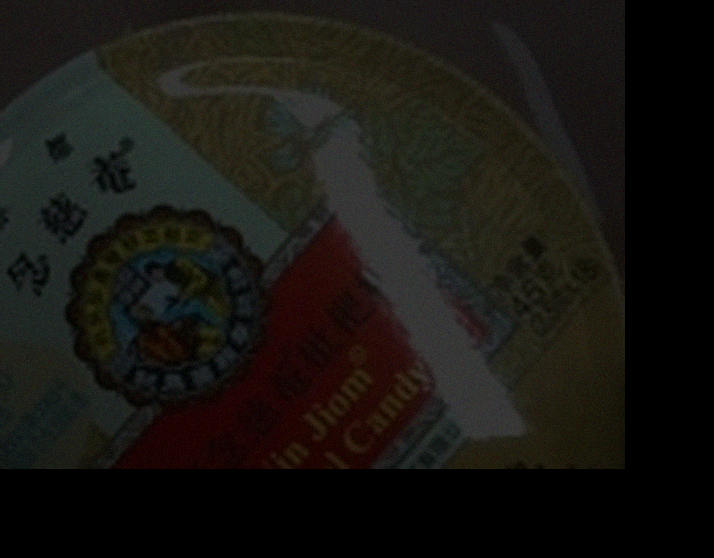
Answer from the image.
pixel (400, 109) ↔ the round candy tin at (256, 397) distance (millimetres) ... 28
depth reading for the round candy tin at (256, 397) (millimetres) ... 77
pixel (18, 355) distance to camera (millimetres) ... 73
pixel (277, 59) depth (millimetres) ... 79
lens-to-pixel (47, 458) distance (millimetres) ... 73
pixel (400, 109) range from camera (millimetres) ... 81
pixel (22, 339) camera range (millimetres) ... 73
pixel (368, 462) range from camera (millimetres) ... 78
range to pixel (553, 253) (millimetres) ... 83
